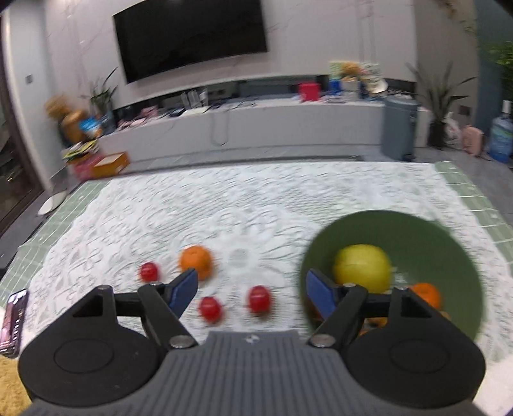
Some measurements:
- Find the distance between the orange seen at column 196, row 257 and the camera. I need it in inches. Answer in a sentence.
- Seen from the camera, the orange seen at column 196, row 257 lies at a depth of 11.9 in.
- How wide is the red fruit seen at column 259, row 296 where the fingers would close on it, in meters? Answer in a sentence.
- The red fruit seen at column 259, row 296 is approximately 0.026 m in width.
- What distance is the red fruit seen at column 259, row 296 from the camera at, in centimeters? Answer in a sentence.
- The red fruit seen at column 259, row 296 lies at roughly 25.7 cm from the camera.
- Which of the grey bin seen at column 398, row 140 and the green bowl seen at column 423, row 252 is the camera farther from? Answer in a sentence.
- Between the grey bin seen at column 398, row 140 and the green bowl seen at column 423, row 252, the more distant from the lens is the grey bin.
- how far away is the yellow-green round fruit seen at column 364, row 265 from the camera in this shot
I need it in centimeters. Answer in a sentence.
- Relative to the camera, the yellow-green round fruit seen at column 364, row 265 sits at a depth of 22.5 cm.
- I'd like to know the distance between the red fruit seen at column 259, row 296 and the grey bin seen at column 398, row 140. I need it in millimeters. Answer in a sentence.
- The Euclidean distance from the red fruit seen at column 259, row 296 to the grey bin seen at column 398, row 140 measures 1538 mm.
